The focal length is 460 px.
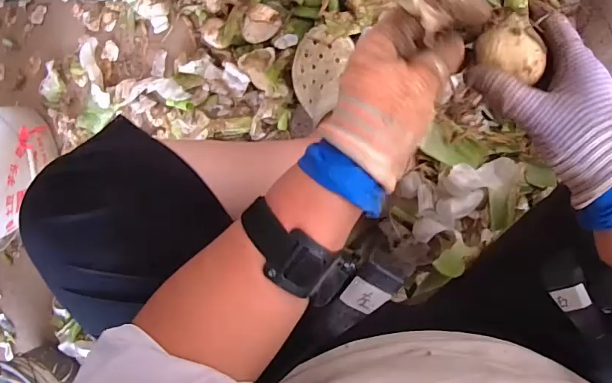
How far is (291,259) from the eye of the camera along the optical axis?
0.267 m

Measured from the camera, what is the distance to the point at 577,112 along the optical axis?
0.235 metres

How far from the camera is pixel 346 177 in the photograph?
0.263m

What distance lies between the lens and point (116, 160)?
0.386 metres

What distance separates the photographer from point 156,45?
66.4cm

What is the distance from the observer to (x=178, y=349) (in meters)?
0.266

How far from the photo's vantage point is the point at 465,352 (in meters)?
0.314

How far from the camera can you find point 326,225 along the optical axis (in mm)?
268

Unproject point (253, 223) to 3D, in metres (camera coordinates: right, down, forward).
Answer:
(-0.032, 0.020, 0.279)

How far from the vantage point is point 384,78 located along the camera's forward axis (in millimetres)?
245
